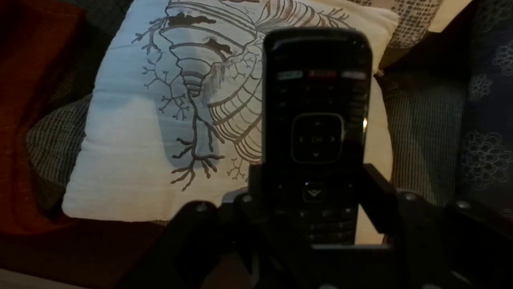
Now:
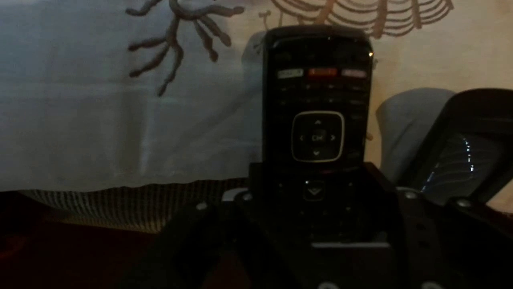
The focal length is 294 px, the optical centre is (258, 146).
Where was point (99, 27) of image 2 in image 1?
[159, 162]
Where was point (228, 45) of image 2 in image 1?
[215, 171]
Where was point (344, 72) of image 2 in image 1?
moved
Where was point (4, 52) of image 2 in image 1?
[119, 170]
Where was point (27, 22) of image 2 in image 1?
[129, 158]
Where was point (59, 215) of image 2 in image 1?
hidden
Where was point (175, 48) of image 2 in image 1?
[191, 172]
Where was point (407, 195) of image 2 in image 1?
on the gripper
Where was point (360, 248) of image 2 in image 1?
on the gripper
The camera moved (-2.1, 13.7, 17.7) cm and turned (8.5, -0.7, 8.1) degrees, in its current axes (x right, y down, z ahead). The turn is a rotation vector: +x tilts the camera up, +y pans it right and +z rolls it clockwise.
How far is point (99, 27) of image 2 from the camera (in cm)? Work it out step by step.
Same point in image 1: (159, 162)
Lens distortion: small
Without the rotation = (159, 162) rotated by (-8.5, 0.7, -8.1) degrees = (167, 220)
Shift in y = 220 - 27 = 193 px
Pixels from centre = 220 - 146 = 74 px
Depth = (focal length * move down - pixels from centre * move ahead) / shift = (294 * 13.7 - 74 * 17.7) / 193 = (4027.8 - 1309.8) / 193 = 2718 / 193 = 14.1 cm
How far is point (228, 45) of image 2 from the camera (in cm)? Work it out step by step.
Same point in image 1: (215, 171)
Lens distortion: small
Without the rotation = (215, 171) rotated by (-8.5, 0.7, -8.1) degrees = (225, 221)
Shift in y = 221 - 45 = 176 px
Pixels from centre = 221 - 146 = 75 px
Depth = (focal length * move down - pixels from centre * move ahead) / shift = (294 * 13.7 - 75 * 17.7) / 176 = (4027.8 - 1327.5) / 176 = 2700.3 / 176 = 15.3 cm
